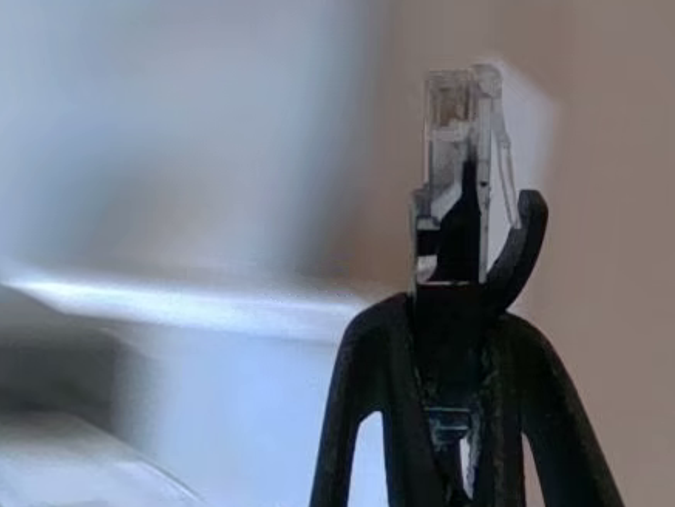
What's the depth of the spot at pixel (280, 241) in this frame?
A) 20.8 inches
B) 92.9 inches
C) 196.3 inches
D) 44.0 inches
A
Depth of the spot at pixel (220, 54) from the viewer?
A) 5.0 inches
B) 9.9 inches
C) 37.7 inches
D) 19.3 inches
D
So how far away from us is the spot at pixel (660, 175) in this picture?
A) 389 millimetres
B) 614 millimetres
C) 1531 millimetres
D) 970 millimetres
A
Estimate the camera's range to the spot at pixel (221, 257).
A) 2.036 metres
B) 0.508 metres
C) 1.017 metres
B
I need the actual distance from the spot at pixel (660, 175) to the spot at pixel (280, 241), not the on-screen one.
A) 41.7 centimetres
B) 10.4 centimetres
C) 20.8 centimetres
C
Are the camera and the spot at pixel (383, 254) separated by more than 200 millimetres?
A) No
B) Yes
B
